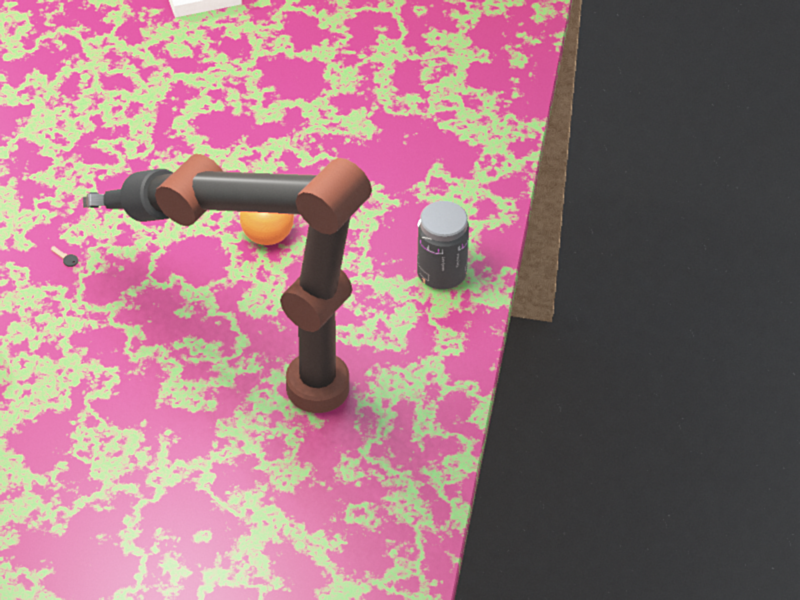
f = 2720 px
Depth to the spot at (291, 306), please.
3.49 meters.

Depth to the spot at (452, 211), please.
3.71 meters.

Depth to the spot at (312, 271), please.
3.42 meters.

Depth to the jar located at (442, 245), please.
3.69 meters.

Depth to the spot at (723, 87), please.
5.19 meters.

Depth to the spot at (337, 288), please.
3.48 meters.

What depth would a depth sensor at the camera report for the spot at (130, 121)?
3.96 meters.

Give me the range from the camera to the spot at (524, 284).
4.75 meters.

